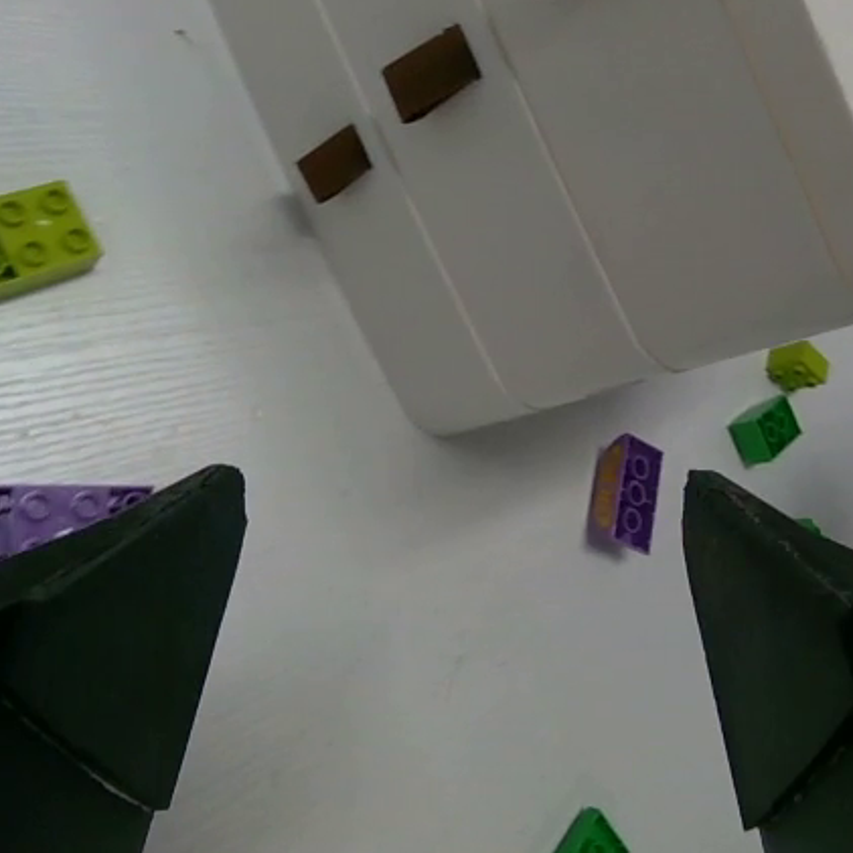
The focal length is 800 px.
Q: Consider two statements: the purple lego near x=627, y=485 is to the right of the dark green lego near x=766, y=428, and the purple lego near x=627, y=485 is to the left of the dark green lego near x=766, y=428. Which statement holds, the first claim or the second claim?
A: the second claim
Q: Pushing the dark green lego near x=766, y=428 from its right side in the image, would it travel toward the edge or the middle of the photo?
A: the middle
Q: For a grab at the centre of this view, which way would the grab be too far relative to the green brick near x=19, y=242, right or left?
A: right
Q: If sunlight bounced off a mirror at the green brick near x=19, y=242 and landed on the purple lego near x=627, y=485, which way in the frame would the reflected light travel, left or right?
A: right
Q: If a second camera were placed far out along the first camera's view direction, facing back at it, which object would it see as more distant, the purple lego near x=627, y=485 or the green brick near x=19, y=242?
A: the green brick
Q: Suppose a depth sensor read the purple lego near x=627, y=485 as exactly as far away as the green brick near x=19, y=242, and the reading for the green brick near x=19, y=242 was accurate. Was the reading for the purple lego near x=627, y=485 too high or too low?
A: too low
